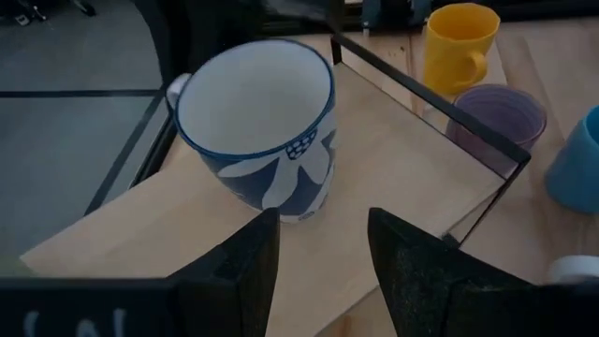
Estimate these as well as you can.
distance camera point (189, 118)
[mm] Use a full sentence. Looking through the camera, point (189, 118) is about 172 millimetres away.
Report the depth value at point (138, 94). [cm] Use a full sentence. Relative to the camera, point (138, 94) sits at a depth of 207.8 centimetres.
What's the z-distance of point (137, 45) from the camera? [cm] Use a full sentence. Relative to the camera, point (137, 45) sits at a depth of 244.5 centimetres.
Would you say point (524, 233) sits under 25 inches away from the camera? yes
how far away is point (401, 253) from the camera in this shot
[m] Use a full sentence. From the lens, point (401, 253) is about 0.079 metres away.
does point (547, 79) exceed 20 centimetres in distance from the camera yes
